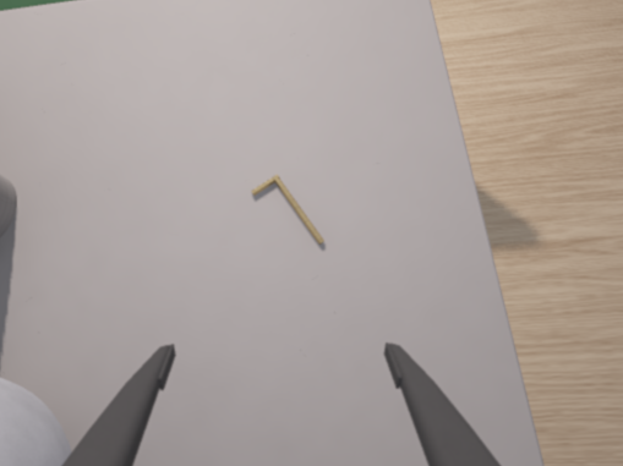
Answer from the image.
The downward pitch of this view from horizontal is 76 deg.
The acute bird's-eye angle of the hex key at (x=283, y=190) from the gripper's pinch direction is 57 deg.
